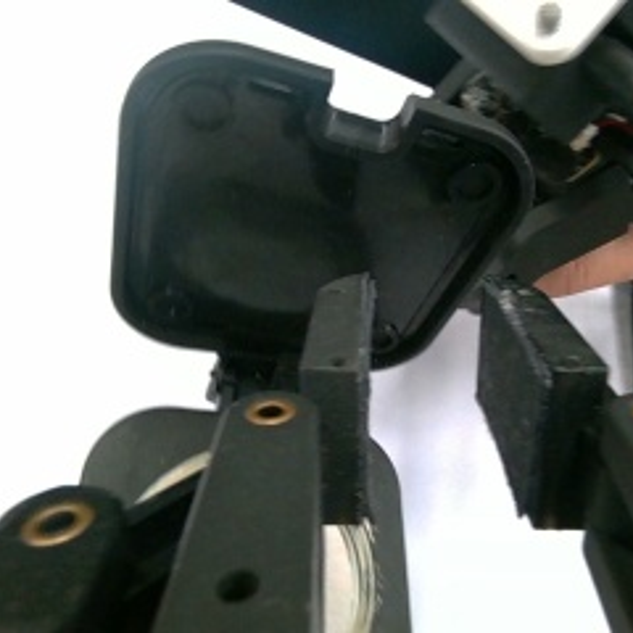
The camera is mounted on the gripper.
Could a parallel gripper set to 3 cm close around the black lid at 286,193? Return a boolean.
false

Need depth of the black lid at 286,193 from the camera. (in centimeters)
11 cm, roughly.

